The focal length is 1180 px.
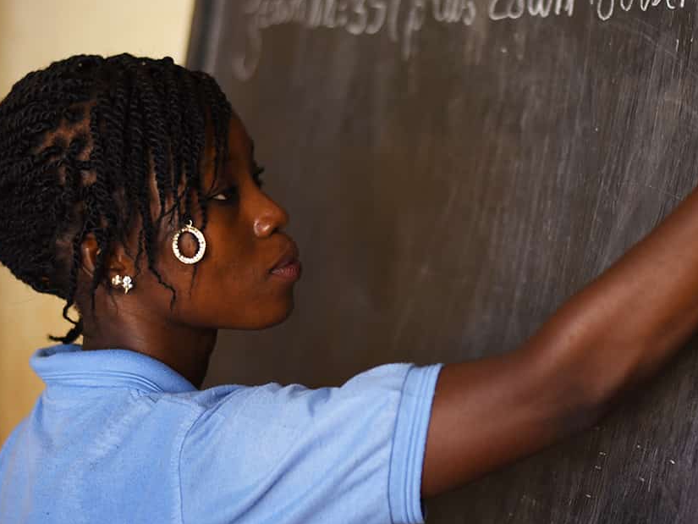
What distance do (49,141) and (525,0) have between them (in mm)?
511

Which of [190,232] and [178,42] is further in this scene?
[178,42]

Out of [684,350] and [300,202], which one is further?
[300,202]

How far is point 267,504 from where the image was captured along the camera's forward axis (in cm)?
88

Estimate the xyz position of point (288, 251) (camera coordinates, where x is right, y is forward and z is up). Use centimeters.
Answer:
(-6, 109, 1)

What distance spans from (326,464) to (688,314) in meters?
0.28

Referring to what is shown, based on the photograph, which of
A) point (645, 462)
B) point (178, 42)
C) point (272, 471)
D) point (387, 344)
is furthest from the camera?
point (178, 42)

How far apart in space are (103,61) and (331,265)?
0.50 metres

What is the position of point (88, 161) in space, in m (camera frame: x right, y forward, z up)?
(-0.22, 1.01, 0.09)

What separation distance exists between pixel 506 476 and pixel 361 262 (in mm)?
354

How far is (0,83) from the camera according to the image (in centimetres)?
237

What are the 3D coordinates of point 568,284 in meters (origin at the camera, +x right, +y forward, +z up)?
(0.21, 1.13, -0.02)

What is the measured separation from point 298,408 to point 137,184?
0.85ft

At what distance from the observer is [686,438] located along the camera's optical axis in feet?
3.26

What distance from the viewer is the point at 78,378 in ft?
3.48

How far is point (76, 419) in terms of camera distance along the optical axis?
3.41 ft

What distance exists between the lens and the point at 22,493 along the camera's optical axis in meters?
1.06

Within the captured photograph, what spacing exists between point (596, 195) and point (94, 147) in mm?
461

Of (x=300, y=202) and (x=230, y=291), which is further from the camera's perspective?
(x=300, y=202)

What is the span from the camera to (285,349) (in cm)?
154

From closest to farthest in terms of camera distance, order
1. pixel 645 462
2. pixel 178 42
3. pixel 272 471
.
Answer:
1. pixel 272 471
2. pixel 645 462
3. pixel 178 42

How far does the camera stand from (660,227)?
85cm

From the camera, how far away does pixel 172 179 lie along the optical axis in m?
1.02
